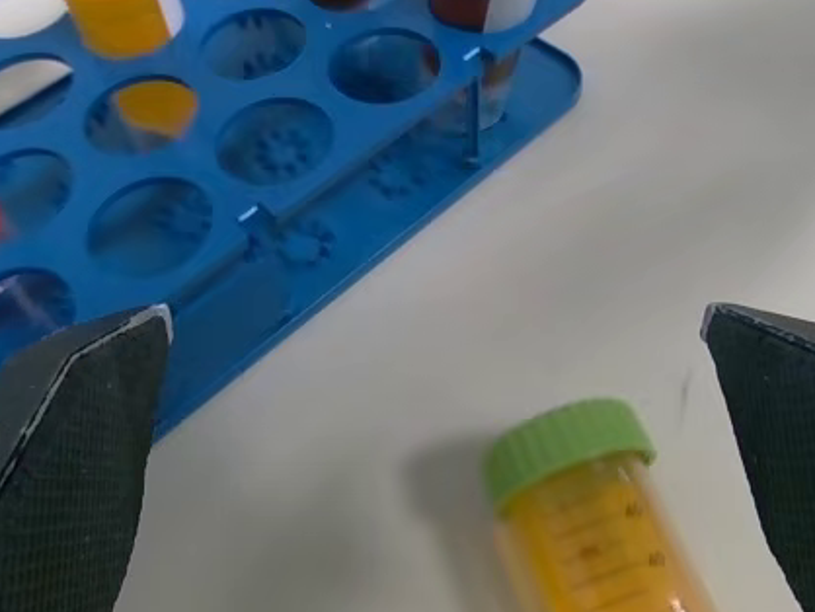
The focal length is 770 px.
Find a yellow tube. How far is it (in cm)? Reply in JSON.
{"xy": [599, 566], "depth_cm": 14.3}
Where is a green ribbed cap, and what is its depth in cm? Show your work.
Position in the image: (587, 429)
Edge pixels: (484, 471), (641, 424)
Span in pixels = sqrt((641 - 484)**2 + (471 - 424)**2) = 164 px
Real span ~ 3.3 cm
Distance = focal length * real span / span in pixels = 770 * 3.3 / 164 = 15.5 cm
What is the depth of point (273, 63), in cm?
21.4
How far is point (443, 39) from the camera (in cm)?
19.8
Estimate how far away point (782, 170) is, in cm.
21.2
